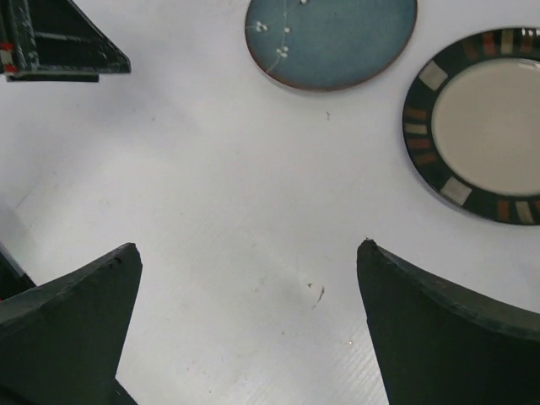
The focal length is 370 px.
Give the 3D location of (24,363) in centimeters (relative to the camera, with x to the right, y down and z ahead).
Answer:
(-4.9, 3.2, 6.9)

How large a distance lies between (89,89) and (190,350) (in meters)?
0.403

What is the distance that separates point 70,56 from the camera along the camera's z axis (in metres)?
0.266

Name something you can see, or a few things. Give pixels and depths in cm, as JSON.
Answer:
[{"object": "dark-rimmed beige plate", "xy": [513, 122], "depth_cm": 39.9}, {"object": "dark teal speckled plate", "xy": [332, 38], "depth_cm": 45.8}]

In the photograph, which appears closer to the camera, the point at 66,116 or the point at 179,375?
the point at 179,375

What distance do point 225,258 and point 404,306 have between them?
33.4 cm

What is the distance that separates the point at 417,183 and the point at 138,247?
0.340 m

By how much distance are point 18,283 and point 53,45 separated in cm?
35.5

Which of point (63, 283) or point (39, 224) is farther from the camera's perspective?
point (39, 224)

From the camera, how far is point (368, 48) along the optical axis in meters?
0.440

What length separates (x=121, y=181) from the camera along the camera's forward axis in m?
0.477

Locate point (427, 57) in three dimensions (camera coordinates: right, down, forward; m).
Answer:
(0.187, -0.173, 0.442)

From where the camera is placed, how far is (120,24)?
551 millimetres

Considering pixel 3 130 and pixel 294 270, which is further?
pixel 3 130

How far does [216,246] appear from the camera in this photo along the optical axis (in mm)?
429

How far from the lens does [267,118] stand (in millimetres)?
457

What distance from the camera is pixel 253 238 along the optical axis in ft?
1.387

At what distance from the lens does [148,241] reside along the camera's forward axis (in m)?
0.448
